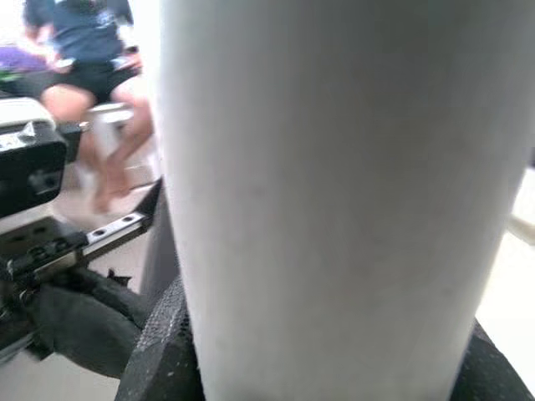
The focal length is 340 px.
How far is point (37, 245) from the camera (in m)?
0.15
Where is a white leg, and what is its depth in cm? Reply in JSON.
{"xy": [334, 200], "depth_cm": 4.6}
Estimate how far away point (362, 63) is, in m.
0.04
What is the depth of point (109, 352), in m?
0.13
